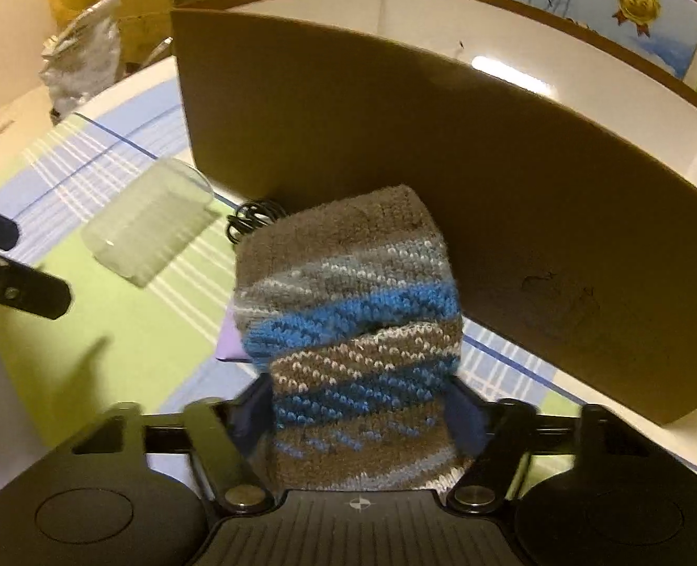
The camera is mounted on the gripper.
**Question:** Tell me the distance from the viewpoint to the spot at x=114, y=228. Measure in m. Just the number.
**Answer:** 0.218

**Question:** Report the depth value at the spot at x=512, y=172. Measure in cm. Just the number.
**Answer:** 12.5

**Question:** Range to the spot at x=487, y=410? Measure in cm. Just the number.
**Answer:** 9.6

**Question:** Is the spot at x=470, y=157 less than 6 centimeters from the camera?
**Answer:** no

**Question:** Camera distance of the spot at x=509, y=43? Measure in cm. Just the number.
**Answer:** 27.9

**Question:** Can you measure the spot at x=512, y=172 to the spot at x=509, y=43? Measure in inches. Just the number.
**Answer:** 9.8

